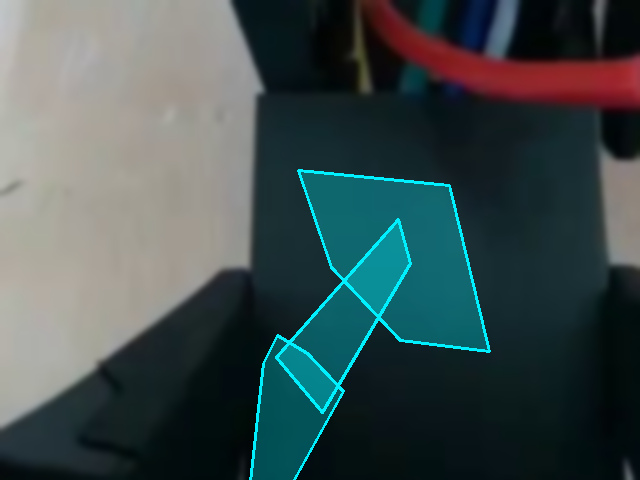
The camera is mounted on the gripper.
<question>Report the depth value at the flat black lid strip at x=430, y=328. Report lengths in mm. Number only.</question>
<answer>95</answer>
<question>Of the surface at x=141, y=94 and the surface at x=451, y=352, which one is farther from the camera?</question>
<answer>surface at x=141, y=94</answer>
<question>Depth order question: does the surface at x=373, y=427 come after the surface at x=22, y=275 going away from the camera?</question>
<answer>no</answer>
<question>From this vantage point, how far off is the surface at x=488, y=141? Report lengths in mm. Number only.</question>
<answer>101</answer>
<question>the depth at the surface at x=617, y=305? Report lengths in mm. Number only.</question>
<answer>94</answer>
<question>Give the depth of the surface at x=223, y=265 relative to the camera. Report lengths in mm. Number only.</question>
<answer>145</answer>
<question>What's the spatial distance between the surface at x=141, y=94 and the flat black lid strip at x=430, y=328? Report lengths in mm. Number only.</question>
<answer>92</answer>
